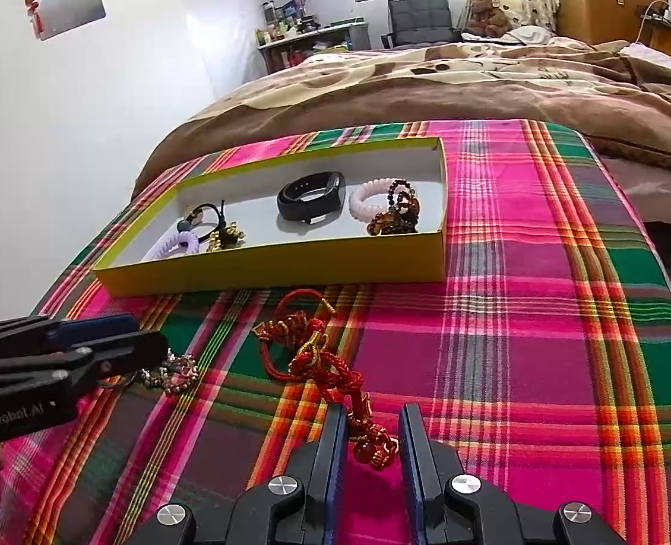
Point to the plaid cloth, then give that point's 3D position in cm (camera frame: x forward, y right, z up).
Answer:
(521, 340), at (15.3, 8.6, -3.0)

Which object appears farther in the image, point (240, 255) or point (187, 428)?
point (240, 255)

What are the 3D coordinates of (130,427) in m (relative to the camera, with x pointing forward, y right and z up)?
(0.169, -0.118, -0.082)

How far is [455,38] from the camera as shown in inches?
81.65

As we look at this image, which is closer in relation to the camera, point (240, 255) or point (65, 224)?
point (240, 255)

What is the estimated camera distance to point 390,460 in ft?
0.369

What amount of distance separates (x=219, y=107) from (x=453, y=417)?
1100 millimetres

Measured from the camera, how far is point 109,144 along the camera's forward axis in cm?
138.9

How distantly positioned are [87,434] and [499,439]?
0.228 meters

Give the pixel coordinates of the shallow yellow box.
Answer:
[277, 274]

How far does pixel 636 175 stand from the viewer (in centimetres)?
53.8

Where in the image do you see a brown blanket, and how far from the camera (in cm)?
[491,90], 73.5 cm

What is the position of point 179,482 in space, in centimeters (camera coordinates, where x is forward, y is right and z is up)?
(13.7, -7.5, -9.3)

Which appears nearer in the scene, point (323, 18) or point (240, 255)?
point (240, 255)

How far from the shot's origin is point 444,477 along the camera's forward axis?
0.073 meters

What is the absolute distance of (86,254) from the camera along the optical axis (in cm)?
38.9

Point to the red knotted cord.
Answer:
[325, 364]

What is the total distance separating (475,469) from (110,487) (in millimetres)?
179

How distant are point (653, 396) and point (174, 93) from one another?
2.203 m

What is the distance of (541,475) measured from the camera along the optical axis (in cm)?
10.3

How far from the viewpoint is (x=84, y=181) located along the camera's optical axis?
1.287 m
